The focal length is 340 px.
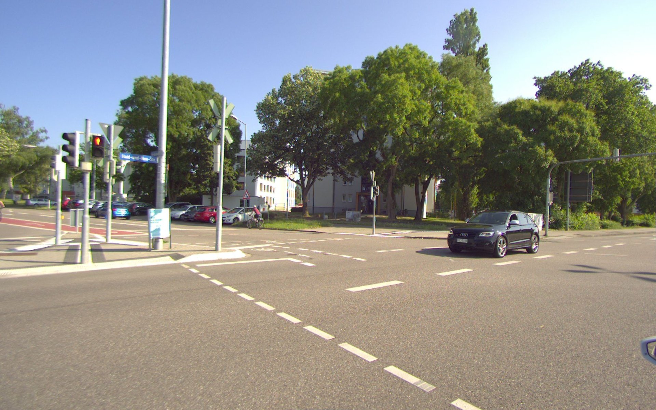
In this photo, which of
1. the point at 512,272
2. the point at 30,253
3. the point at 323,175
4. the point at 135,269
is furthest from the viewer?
the point at 323,175

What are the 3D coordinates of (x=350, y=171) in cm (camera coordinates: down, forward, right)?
(-470, 4606, 276)

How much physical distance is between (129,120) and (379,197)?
40167 mm

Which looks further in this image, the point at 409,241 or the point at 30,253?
the point at 409,241

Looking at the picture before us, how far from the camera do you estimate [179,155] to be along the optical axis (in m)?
57.8

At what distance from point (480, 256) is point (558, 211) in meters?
27.4

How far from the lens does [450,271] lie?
332 inches

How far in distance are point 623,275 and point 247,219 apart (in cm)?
2178

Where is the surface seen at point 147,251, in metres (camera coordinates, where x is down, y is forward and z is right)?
(1.25, 9.97, -5.42)

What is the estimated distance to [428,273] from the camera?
26.4ft

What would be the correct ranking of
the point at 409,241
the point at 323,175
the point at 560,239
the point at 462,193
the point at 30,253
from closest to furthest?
the point at 30,253
the point at 409,241
the point at 560,239
the point at 462,193
the point at 323,175

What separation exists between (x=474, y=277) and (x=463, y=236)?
15.5ft

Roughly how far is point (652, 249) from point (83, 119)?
2240 cm

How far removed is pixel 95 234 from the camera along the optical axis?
1497 cm

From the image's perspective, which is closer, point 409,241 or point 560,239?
point 409,241

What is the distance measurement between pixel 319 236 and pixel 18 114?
225 feet

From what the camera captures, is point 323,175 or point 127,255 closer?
point 127,255

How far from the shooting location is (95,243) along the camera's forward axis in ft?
40.2

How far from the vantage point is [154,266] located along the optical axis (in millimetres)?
8088

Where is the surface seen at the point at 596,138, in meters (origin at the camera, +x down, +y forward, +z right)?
(-6.18, 31.20, 24.64)

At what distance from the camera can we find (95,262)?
27.4 feet

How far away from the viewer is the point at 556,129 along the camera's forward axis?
88.1 feet

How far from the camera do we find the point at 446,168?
3127 cm
